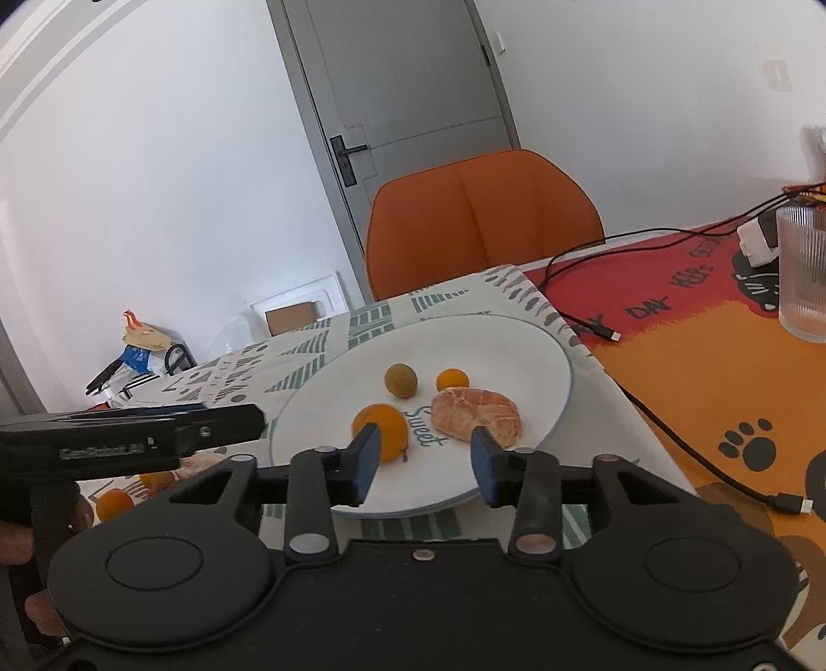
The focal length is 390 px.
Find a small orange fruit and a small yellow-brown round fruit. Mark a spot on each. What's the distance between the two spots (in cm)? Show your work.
Small orange fruit: at (391, 422), depth ≈ 23.5 cm
Small yellow-brown round fruit: at (400, 378), depth ≈ 29.7 cm
Offset across the image ≈ 2.2 cm
Depth offset = 29.7 - 23.5 = 6.2 cm
Total distance = sqrt(offset across the image^2 + depth offset^2) = sqrt(2.2^2 + 6.2^2) = 6.6 cm
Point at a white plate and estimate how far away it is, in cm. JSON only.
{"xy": [506, 355], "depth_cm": 28.2}
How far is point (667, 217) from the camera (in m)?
0.772
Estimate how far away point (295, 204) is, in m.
1.568
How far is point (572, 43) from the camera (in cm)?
79.4
